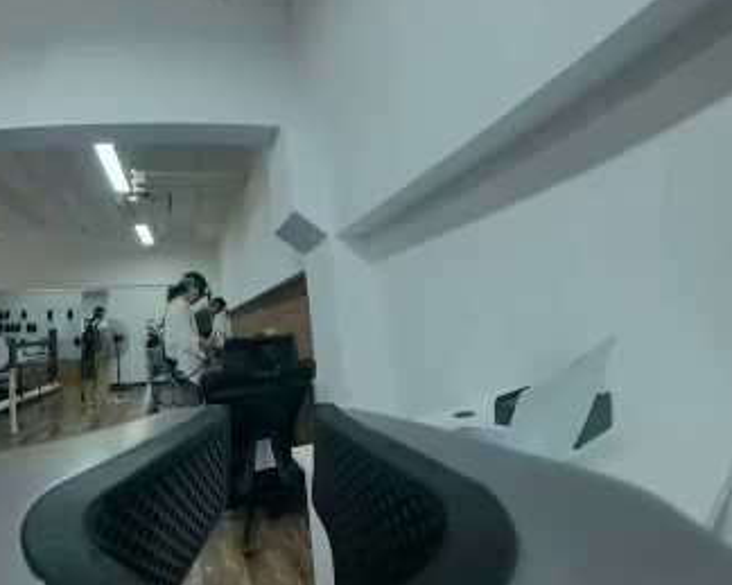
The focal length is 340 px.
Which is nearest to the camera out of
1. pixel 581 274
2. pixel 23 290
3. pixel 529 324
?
pixel 581 274

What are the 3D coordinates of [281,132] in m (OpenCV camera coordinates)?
(-0.418, -0.847, 1.649)

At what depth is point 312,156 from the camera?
1601 mm

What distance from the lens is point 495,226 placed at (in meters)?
0.997

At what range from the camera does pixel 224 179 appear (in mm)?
3612

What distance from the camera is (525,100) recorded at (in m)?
0.669

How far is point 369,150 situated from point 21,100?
71.55 inches

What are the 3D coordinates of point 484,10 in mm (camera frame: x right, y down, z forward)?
(329, -650, 680)

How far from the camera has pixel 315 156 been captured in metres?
1.605

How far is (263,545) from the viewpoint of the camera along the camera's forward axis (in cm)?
146.4

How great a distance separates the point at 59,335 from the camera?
13.612ft

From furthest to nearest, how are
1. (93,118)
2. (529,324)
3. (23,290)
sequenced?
(23,290)
(93,118)
(529,324)

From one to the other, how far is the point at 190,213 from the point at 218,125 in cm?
380.6

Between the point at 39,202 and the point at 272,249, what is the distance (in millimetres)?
4266

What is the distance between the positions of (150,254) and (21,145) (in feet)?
13.271

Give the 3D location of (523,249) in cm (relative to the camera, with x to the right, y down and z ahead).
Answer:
(42.3, -10.5, 93.0)

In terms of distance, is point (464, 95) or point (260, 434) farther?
point (260, 434)

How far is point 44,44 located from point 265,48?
1.354 metres

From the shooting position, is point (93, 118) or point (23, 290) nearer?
point (93, 118)

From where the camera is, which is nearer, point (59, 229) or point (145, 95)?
point (145, 95)

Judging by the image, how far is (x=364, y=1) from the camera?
1.080 m

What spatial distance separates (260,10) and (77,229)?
4874 mm

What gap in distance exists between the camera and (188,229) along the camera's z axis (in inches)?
199.98
